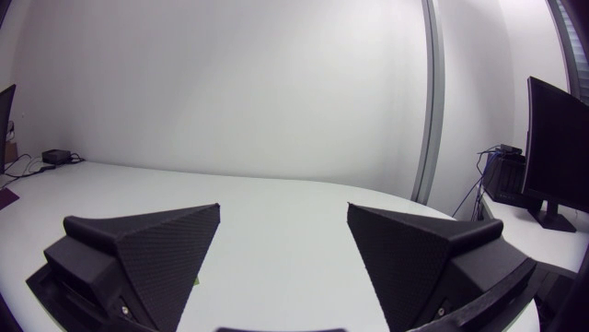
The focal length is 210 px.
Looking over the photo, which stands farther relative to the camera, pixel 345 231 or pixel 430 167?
pixel 430 167

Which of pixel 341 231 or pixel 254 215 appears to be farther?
pixel 254 215

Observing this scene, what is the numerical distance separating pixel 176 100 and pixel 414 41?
1.047 m

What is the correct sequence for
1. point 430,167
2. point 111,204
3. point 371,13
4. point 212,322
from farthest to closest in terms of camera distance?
1. point 371,13
2. point 430,167
3. point 111,204
4. point 212,322

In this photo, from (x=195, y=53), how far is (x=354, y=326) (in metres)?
0.881

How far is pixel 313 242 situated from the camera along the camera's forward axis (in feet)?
1.304

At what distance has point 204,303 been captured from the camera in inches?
8.46

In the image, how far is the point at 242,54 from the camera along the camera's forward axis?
0.690 metres

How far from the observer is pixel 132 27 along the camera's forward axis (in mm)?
601

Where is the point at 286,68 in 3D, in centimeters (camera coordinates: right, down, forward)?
(0.0, -31.2, 71.5)

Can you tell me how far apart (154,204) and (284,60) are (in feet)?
2.080

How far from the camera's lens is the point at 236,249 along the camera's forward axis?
35.2 cm

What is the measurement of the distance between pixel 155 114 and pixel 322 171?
71.0 centimetres

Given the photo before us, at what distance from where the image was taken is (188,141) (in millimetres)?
746

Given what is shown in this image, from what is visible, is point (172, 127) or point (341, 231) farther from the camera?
point (172, 127)

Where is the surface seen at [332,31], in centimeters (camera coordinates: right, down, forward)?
(17.6, -47.3, 69.3)

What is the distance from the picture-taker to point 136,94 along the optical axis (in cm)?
68.1

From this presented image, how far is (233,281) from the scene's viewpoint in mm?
270

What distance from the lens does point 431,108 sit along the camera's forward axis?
563mm

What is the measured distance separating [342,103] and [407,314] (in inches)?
30.42

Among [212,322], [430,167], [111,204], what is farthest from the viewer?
[430,167]

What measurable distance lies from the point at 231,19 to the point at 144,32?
391mm

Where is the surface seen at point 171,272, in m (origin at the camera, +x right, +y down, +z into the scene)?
(-0.044, 0.044, 0.062)
